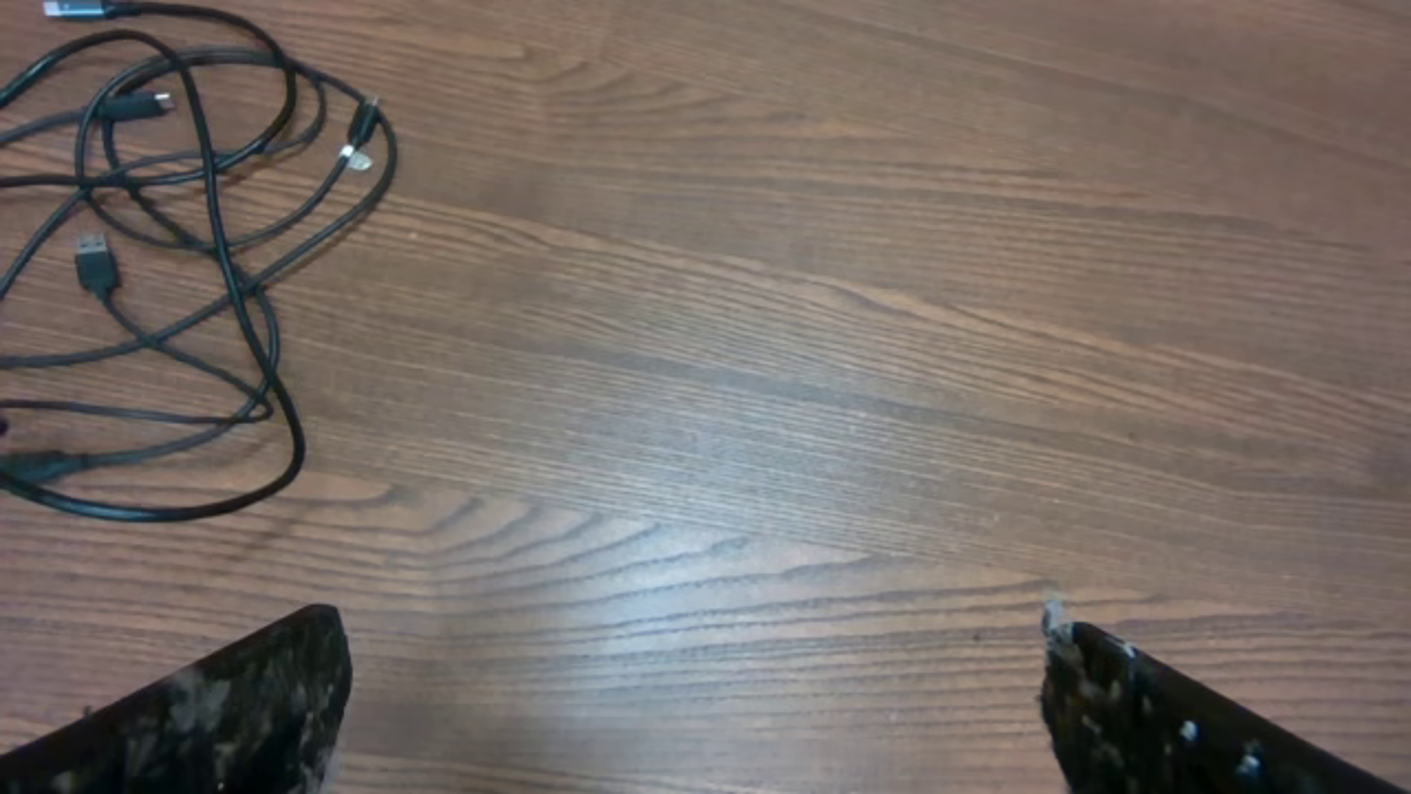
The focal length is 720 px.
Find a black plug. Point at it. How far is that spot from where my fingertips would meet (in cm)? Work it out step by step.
Where the fingertips would meet: pixel (700, 652), depth ≈ 9.5 cm
Black plug: pixel (95, 261), depth ≈ 34.8 cm
Ahead = object depth − fingertip depth = 34.8 − 9.5 = 25.3 cm
Right of the fingertips ≈ -29.9 cm
Down from the fingertips ≈ -10.1 cm
Total distance = √(ahead² + right² + down²) = √(25.3² + (-29.9)² + (-10.1)²) = 40.4 cm
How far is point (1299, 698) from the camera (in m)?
0.417
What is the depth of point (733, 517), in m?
0.384
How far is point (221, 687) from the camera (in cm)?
7.1
